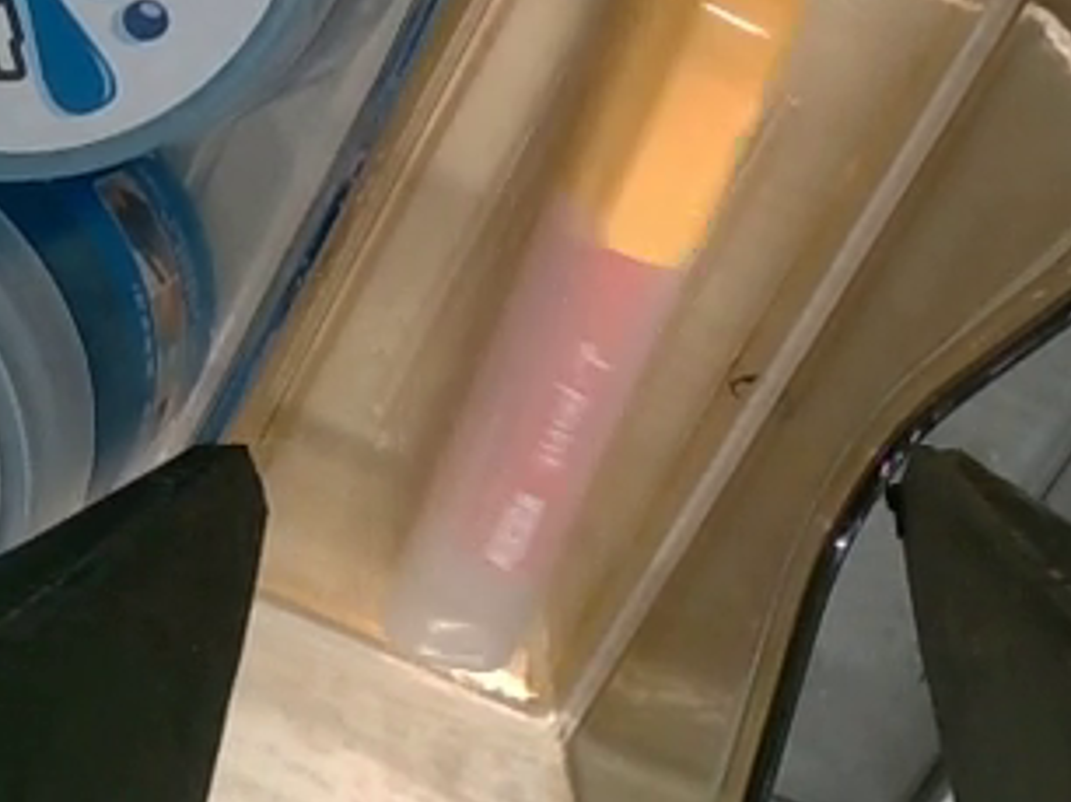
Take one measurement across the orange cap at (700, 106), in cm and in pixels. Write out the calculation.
Physical size ~ 2.3 cm
Endpoints: (610, 69), (752, 128)
Size in pixels = sqrt((752 - 610)**2 + (128 - 69)**2) = 154 px
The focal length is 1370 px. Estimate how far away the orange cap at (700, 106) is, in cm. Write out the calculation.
Distance = focal length * physical size / size in pixels = 1370 * 2.3 / 154 = 20.5 cm
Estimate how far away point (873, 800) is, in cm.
25.2
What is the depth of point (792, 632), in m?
0.175
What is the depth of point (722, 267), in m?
0.216
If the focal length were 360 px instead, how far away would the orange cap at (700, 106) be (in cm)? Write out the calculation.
Distance = focal length * physical size / size in pixels = 360 * 2.3 / 154 = 5.4 cm
